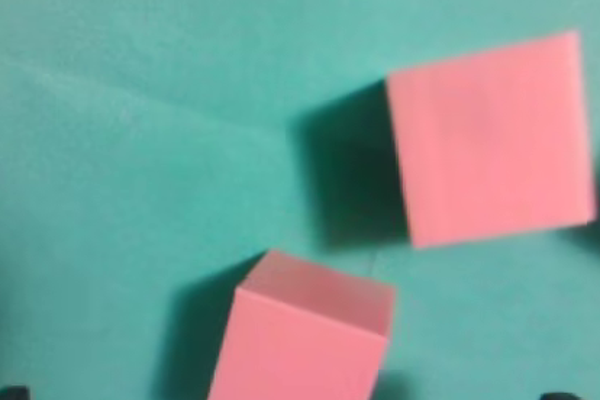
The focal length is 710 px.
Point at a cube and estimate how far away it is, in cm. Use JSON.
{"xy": [309, 326], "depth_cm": 12.9}
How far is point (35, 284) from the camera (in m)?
0.179
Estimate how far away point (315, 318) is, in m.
0.129
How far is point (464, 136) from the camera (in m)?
0.115
